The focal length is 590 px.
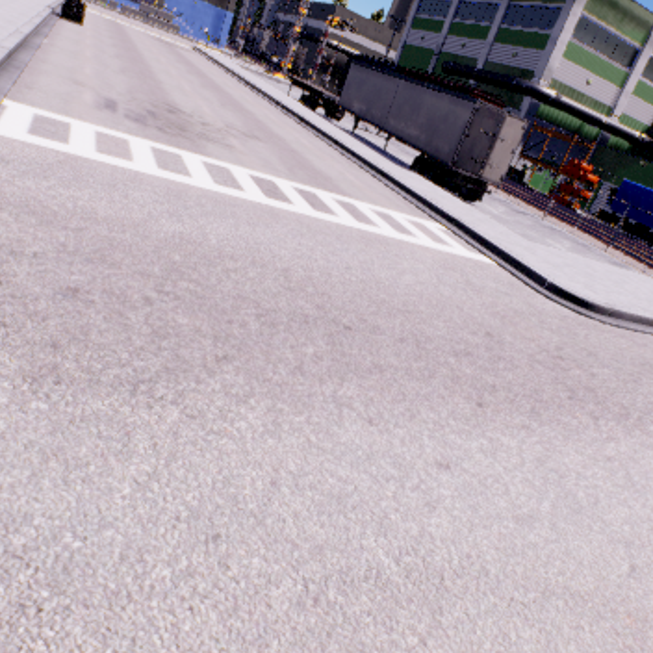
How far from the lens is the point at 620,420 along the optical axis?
24.7ft

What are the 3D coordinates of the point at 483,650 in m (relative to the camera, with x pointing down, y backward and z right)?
(1.90, -3.47, 0.93)

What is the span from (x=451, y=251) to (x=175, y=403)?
1007 cm

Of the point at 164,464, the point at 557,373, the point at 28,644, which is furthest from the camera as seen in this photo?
the point at 557,373

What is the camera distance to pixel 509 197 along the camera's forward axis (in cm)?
2988

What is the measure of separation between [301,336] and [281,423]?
180cm

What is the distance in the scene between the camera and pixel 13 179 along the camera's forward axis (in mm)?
8089

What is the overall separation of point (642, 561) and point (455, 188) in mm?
23621

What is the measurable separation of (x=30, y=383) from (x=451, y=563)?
3204 mm

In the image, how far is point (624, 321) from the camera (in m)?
12.8

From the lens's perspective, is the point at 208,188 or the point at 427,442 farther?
the point at 208,188

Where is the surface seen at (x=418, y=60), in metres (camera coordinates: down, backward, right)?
(-26.90, -58.53, 9.41)

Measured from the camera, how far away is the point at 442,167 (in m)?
24.3

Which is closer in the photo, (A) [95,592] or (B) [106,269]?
(A) [95,592]

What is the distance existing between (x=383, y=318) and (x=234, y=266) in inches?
81.8

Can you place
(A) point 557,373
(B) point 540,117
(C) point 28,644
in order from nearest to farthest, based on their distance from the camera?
(C) point 28,644, (A) point 557,373, (B) point 540,117

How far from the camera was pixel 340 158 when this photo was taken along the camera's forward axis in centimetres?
2188

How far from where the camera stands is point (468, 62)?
50.7 meters

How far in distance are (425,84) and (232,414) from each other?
25215 millimetres

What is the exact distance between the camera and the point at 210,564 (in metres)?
3.45

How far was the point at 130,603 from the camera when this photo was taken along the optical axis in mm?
3092

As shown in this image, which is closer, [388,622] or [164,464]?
[388,622]

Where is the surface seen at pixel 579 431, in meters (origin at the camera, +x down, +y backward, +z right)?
(1.23, -6.76, 2.99)
